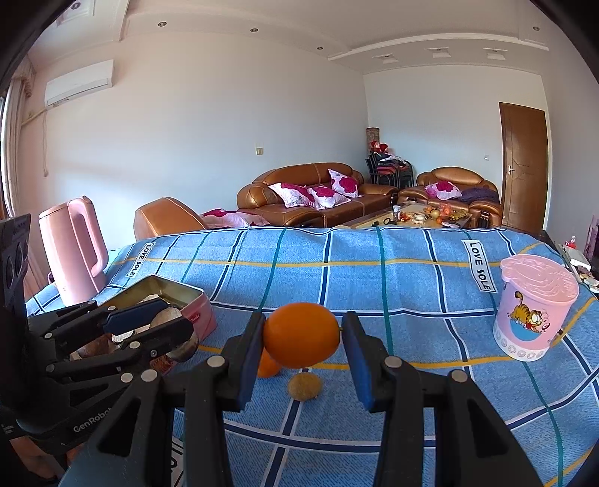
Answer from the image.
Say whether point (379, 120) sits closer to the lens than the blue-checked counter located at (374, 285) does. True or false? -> False
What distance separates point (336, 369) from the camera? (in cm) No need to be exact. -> I'd say 19 centimetres.
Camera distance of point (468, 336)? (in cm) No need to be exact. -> 19 centimetres from the camera.
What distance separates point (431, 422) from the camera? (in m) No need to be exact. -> 0.12 metres or so.
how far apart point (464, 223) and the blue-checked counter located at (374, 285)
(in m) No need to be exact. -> approx 1.78 metres
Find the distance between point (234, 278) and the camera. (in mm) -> About 337 millimetres.
